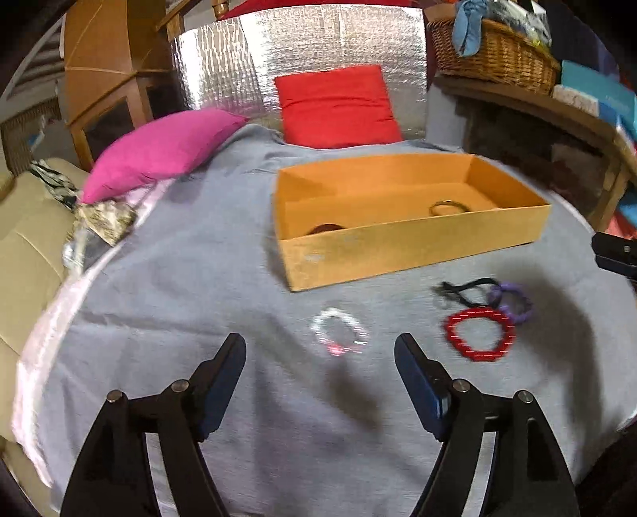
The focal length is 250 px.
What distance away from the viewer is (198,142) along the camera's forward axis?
1.316 ft

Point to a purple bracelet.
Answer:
(512, 301)

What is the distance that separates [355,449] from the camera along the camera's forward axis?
0.433 feet

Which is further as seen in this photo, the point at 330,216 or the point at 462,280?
the point at 330,216

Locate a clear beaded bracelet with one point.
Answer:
(339, 332)

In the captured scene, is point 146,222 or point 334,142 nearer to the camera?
point 146,222

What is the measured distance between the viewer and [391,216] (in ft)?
1.051

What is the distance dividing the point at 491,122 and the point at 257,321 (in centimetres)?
125.4

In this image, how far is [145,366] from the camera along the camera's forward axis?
18.8cm

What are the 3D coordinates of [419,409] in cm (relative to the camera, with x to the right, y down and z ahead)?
(3.9, 5.2, 7.8)

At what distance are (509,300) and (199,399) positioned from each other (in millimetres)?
269

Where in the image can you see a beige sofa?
(28, 259)

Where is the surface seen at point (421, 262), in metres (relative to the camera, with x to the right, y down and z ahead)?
(0.107, -0.012, 0.240)

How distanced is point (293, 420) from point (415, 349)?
110mm

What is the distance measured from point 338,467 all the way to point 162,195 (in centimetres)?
60.0

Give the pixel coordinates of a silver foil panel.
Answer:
(299, 52)

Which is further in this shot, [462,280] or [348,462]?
[462,280]

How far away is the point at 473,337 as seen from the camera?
0.176m

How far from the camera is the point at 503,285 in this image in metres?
0.201

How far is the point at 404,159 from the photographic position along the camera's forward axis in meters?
0.352

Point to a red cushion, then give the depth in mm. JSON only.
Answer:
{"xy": [339, 105], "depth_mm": 682}

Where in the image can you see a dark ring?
[327, 229]

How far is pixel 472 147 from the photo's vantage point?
86.5 centimetres
